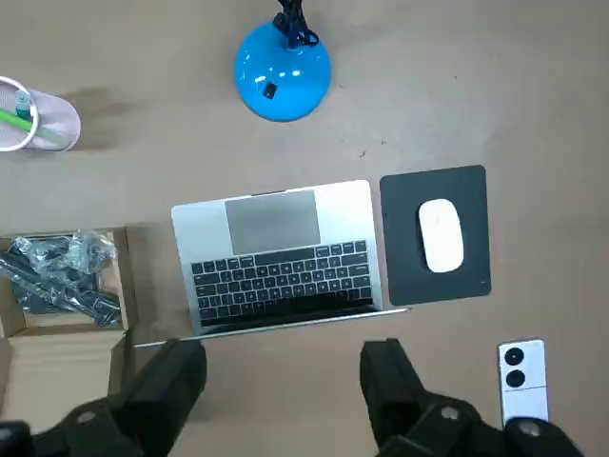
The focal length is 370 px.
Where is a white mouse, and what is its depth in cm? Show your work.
Pixel: (440, 235)
Opposite edges: (436, 199), (447, 271)
Size in pixels = sqrt((447 - 436)^2 + (271 - 199)^2) = 73 px
True size: about 11.3 cm
Depth = focal length * true size / size in pixels = 370 * 11.3 / 73 = 57.3 cm
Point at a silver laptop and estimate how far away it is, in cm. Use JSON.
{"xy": [277, 258], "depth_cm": 57.4}
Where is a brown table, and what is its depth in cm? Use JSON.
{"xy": [533, 95], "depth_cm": 54.4}
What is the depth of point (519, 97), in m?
0.545
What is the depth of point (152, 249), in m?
0.577
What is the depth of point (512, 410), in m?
0.615
